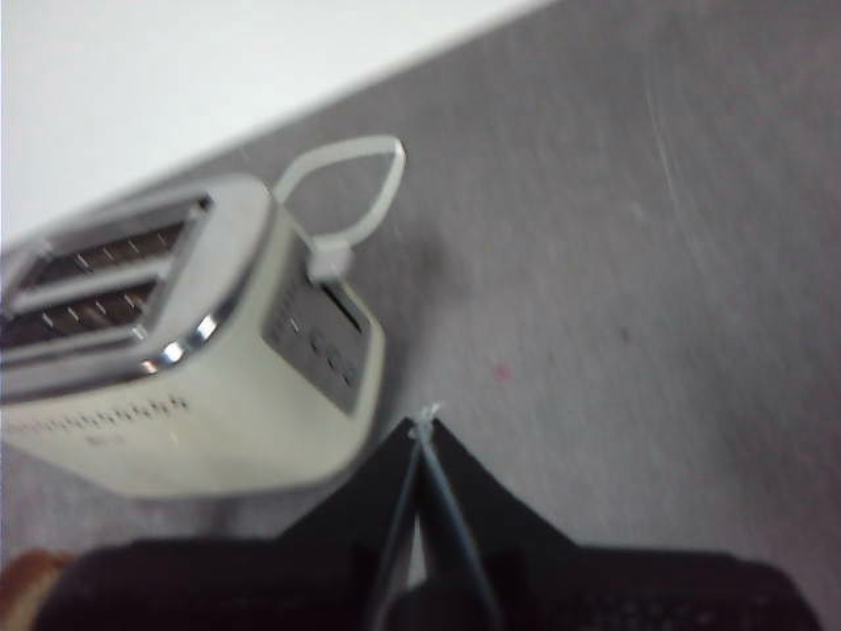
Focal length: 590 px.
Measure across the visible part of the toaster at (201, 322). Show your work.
Actual span ≈ 22.0 cm
Opposite edges: (201, 182), (201, 494)
Span in pixels = 494 - 182 = 312 px
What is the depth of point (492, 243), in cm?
51.4
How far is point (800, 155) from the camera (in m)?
0.438
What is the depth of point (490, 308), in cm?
47.3
